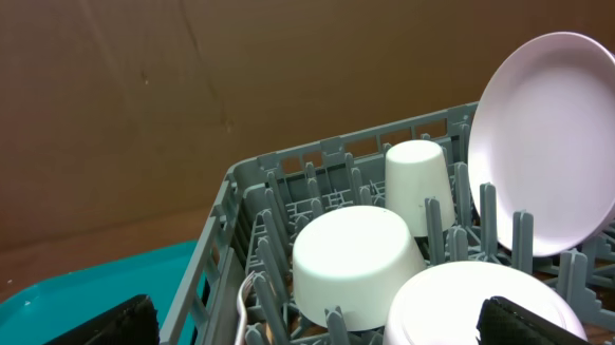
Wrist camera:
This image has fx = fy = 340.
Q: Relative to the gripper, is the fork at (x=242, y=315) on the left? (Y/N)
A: Y.
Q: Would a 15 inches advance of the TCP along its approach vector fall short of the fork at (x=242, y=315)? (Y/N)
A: N.
